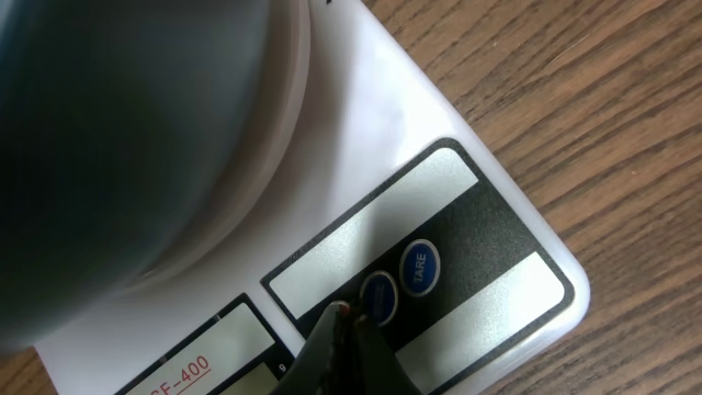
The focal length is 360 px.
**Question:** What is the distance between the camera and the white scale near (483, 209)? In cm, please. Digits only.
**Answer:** 9.6

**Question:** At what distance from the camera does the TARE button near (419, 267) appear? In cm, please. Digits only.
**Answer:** 9.8

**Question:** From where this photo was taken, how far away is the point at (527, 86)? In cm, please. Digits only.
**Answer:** 11.4

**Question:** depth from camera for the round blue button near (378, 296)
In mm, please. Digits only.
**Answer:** 100

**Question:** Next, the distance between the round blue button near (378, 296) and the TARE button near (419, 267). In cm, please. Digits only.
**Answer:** 1.4

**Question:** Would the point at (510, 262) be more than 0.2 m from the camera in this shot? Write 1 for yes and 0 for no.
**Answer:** 0

